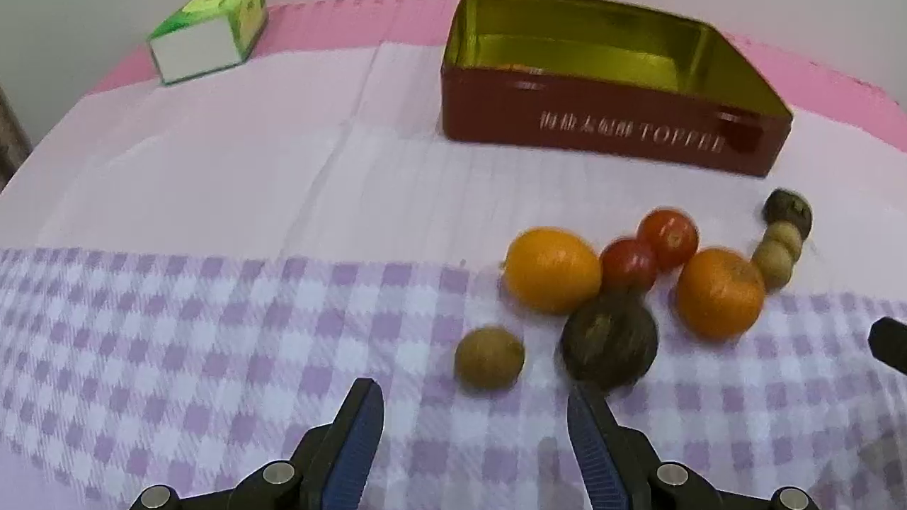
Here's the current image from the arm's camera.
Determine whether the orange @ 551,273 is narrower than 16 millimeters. no
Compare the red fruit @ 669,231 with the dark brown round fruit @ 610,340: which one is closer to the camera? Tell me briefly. Should be the dark brown round fruit.
